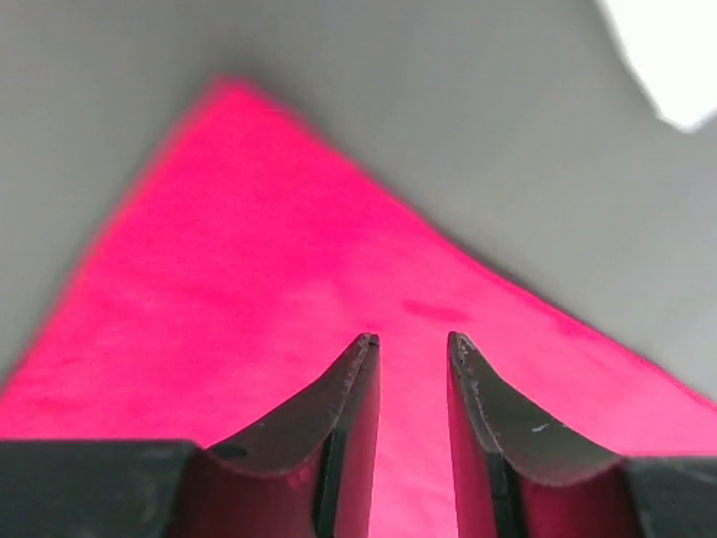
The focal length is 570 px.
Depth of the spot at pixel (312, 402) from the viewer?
The spot at pixel (312, 402) appears at a camera distance of 97mm.
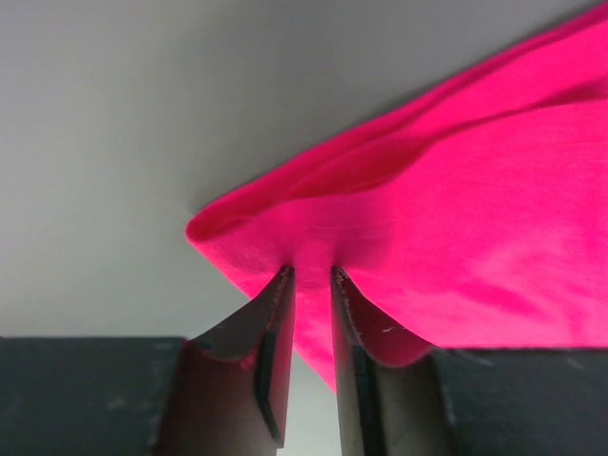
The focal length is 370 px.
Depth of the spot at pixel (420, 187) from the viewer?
The spot at pixel (420, 187) appears at a camera distance of 130mm.
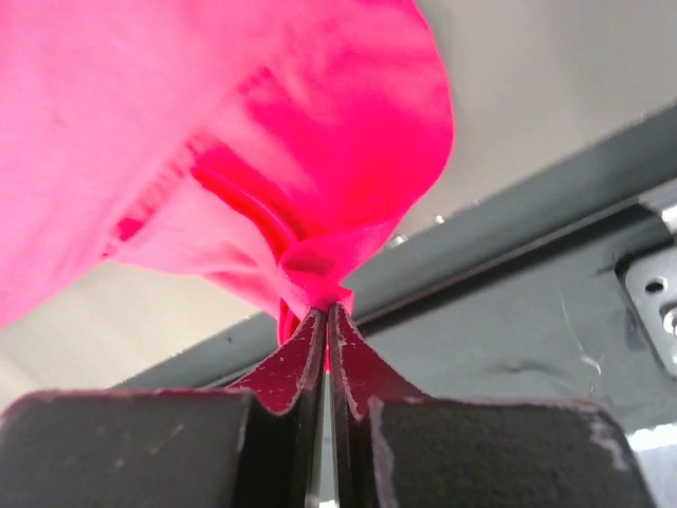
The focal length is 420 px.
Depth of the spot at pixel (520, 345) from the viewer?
The spot at pixel (520, 345) appears at a camera distance of 208mm.
